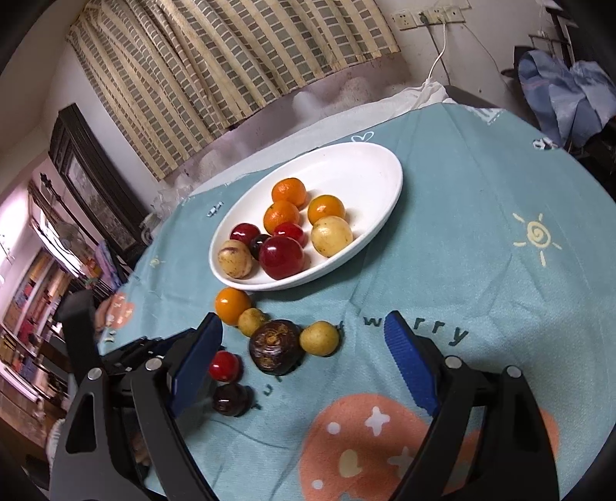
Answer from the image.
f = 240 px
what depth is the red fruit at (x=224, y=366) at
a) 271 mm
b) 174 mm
b)
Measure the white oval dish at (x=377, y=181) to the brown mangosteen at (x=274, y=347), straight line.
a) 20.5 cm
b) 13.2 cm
a)
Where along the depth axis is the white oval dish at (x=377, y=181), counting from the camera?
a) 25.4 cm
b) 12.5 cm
a)
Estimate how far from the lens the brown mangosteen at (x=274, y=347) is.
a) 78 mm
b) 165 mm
b)
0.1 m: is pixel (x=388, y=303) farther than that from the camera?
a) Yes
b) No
a)
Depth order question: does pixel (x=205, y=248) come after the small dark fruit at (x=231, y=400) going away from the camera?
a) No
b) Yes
b)
